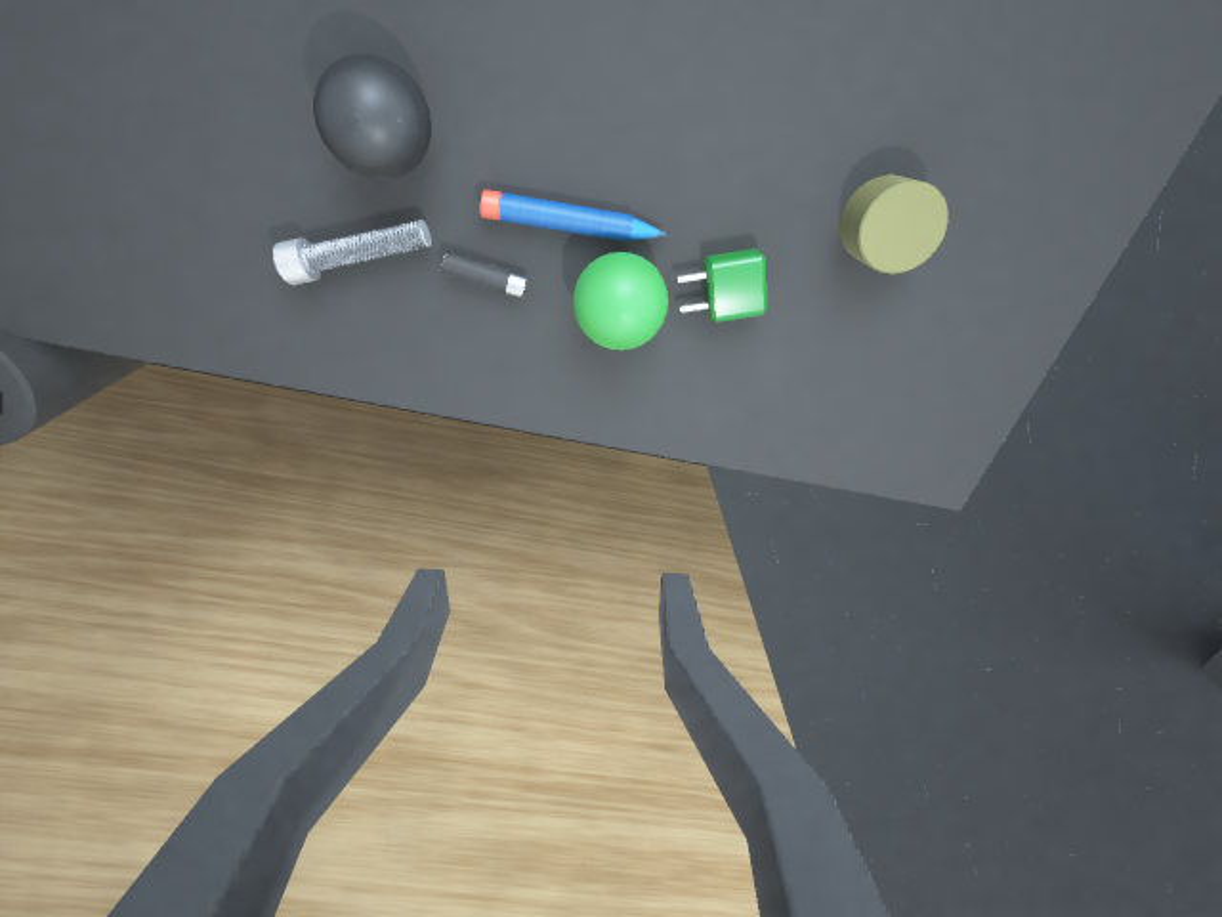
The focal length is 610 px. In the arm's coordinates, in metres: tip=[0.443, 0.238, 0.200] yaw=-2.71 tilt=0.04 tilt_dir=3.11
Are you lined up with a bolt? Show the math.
Bolt: pixel (346, 251)
Going straight down, the gripper lands at: (575, 307)
Error right in the picture: about -0.133 m
Error up in the picture: about 0.026 m
Picture right, in the arm's axes = (cos(yaw), sin(yaw)) = (cos(-2.71), sin(-2.71)) = (-0.908, -0.418)
Picture up, in the arm's axes = (-sin(yaw), cos(yaw)) = (0.418, -0.908)
Move = error right * picture right + error up * picture up = -0.133 * (-0.908, -0.418) + 0.026 * (0.418, -0.908) = (0.132, 0.032) m
Target = tip + move = (0.443, 0.238) + (0.132, 0.032) = (0.575, 0.270) m
Distance to move = sqrt(0.132^2 + 0.032^2) = 0.136 m
Lined up (within 0.02 m)? 0.136 >= 0.02, so no
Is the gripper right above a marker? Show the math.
Marker: pixel (564, 216)
Going straight down, the gripper lands at: (575, 307)
Error right in the picture: about -0.006 m
Error up in the picture: about 0.047 m
Picture right, in the arm's axes = (cos(yaw), sin(yaw)) = (cos(-2.71), sin(-2.71)) = (-0.908, -0.418)
Picture up, in the arm's axes = (-sin(yaw), cos(yaw)) = (0.418, -0.908)
Move = error right * picture right + error up * picture up = -0.006 * (-0.908, -0.418) + 0.047 * (0.418, -0.908) = (0.025, -0.040) m
Target = tip + move = (0.443, 0.238) + (0.025, -0.040) = (0.468, 0.198) m
Distance to move = sqrt(0.025^2 + (-0.040)^2) = 0.047 m
Lined up (within 0.02 m)? 0.047 >= 0.02, so no
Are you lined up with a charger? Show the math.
Charger: pixel (732, 285)
Going straight down, the gripper lands at: (575, 307)
Error right in the picture: about 0.095 m
Error up in the picture: about 0.010 m
Picture right, in the arm's axes = (cos(yaw), sin(yaw)) = (cos(-2.71), sin(-2.71)) = (-0.908, -0.418)
Picture up, in the arm's axes = (-sin(yaw), cos(yaw)) = (0.418, -0.908)
Move = error right * picture right + error up * picture up = 0.095 * (-0.908, -0.418) + 0.010 * (0.418, -0.908) = (-0.082, -0.049) m
Target = tip + move = (0.443, 0.238) + (-0.082, -0.049) = (0.361, 0.189) m
Distance to move = sqrt((-0.082)^2 + (-0.049)^2) = 0.096 m
Lined up (within 0.02 m)? 0.096 >= 0.02, so no
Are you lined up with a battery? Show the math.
Battery: pixel (484, 274)
Going straight down, the gripper lands at: (575, 307)
Error right in the picture: about -0.055 m
Error up in the picture: about 0.013 m
Picture right, in the arm's axes = (cos(yaw), sin(yaw)) = (cos(-2.71), sin(-2.71)) = (-0.908, -0.418)
Picture up, in the arm's axes = (-sin(yaw), cos(yaw)) = (0.418, -0.908)
Move = error right * picture right + error up * picture up = -0.055 * (-0.908, -0.418) + 0.013 * (0.418, -0.908) = (0.055, 0.011) m
Target = tip + move = (0.443, 0.238) + (0.055, 0.011) = (0.498, 0.249) m
Distance to move = sqrt(0.055^2 + 0.011^2) = 0.056 m
Lined up (within 0.02 m)? 0.056 >= 0.02, so no
